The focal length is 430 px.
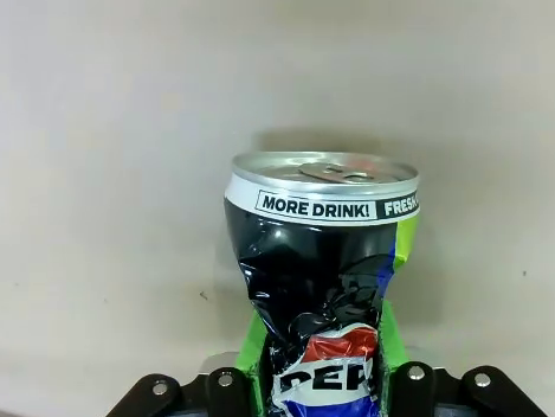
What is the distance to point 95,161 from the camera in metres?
0.148

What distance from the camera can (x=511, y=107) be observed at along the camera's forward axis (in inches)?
5.34

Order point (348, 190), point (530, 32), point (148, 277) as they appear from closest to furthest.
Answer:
1. point (348, 190)
2. point (530, 32)
3. point (148, 277)

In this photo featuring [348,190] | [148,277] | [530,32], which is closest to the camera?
[348,190]

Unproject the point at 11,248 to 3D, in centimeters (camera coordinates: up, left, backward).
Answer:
(-1.6, 11.5, -16.1)

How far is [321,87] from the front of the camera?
0.138 meters

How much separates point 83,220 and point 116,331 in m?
0.049

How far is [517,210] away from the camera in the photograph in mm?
147

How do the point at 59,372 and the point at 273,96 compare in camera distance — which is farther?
the point at 59,372

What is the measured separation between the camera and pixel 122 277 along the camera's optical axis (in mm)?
162

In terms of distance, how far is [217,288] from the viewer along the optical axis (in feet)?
0.529

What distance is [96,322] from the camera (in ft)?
0.555

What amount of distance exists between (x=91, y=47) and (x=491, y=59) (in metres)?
0.141

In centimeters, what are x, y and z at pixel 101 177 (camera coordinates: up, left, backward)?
(1.2, 6.5, -15.0)

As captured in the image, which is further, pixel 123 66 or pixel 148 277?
pixel 148 277

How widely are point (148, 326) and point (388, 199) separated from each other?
116mm

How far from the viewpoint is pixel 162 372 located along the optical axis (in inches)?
6.90

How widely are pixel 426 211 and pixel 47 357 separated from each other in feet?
0.592

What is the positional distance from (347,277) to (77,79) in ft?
0.378

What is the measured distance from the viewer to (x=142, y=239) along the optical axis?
0.157 metres

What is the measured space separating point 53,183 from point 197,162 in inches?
2.34

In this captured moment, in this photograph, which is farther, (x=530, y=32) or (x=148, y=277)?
(x=148, y=277)

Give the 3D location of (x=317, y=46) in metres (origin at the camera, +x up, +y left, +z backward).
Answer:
(0.053, -0.013, -0.134)
